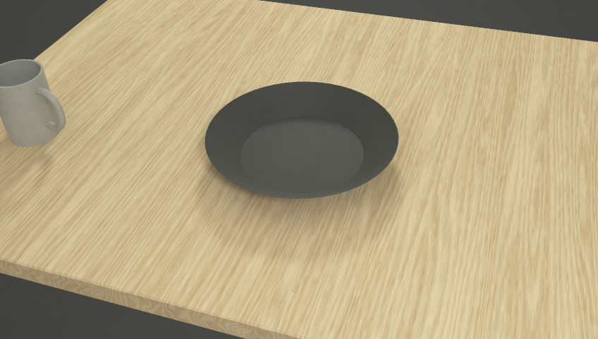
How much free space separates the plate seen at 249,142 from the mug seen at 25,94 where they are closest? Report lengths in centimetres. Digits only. 19
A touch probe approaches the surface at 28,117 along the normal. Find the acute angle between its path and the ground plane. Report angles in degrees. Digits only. 0
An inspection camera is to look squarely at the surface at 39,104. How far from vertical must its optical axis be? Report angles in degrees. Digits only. 90
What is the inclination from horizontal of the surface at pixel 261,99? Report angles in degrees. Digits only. 37
